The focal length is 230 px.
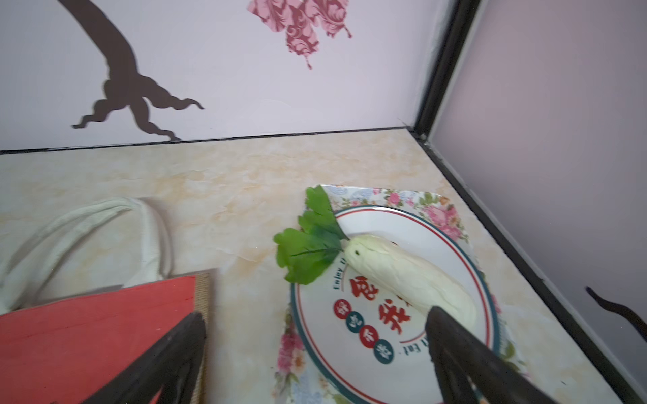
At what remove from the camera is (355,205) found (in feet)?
1.105

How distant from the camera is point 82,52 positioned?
1.291 feet

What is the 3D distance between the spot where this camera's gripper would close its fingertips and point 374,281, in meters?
0.153

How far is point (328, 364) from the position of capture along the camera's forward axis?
0.198 metres

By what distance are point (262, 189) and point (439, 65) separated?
420 millimetres

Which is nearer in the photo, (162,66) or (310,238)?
(310,238)

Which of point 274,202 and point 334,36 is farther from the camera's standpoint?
point 334,36

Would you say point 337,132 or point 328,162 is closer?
point 328,162

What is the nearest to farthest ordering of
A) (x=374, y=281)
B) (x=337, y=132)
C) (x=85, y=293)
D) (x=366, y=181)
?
(x=374, y=281)
(x=85, y=293)
(x=366, y=181)
(x=337, y=132)

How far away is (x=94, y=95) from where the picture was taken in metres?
0.434

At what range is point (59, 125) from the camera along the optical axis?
0.455 m

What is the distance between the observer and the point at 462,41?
41.8cm

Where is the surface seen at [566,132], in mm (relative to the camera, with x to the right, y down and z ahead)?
(315, -71, 283)

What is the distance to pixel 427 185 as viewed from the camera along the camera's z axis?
384 millimetres

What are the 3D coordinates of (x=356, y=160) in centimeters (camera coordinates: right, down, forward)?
(7.9, -6.1, 43.5)

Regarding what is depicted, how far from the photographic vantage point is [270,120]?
50.2 centimetres

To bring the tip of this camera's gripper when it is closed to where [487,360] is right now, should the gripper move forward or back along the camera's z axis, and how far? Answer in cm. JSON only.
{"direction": "back", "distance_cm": 2.7}

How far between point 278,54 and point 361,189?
11.45 inches

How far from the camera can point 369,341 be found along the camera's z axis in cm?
21.4

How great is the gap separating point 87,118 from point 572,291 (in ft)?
2.766

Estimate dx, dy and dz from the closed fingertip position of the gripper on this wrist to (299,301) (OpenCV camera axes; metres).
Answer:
(-0.017, 0.051, 0.135)

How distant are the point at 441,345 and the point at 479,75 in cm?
47.1

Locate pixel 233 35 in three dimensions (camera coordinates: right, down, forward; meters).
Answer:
(-0.148, -0.266, 0.408)

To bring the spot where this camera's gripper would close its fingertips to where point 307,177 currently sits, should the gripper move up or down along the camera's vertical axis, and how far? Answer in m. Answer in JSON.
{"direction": "up", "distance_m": 0.078}

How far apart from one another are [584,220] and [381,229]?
0.238 meters

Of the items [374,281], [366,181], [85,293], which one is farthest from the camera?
[366,181]

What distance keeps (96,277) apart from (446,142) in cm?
62.7
